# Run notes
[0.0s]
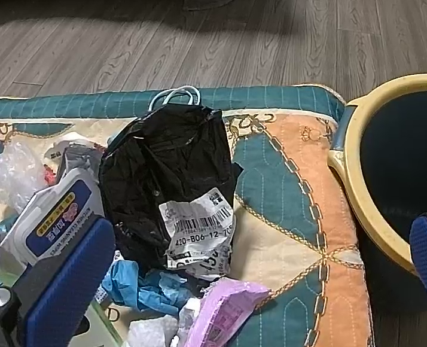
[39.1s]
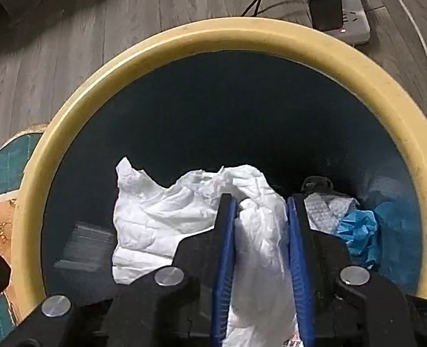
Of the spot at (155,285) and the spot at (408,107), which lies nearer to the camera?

The spot at (155,285)

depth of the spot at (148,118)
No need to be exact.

0.26 meters

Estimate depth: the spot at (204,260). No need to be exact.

0.09 meters

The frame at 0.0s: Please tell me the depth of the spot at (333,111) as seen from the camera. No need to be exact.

0.40 meters

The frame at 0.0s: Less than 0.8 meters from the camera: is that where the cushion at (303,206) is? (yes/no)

Yes

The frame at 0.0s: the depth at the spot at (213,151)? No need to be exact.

0.29 meters

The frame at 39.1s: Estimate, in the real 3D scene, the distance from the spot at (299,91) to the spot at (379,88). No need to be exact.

0.06 meters

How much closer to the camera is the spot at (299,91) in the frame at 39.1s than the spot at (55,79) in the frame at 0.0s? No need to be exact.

0.64 meters

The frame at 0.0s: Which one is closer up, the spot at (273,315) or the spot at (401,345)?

The spot at (273,315)

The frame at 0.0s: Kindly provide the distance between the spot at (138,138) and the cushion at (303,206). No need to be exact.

0.16 meters

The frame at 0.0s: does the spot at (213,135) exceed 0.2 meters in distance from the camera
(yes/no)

Yes

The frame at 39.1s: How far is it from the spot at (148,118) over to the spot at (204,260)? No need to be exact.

0.18 meters

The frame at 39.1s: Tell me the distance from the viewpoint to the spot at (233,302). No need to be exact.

0.11 meters

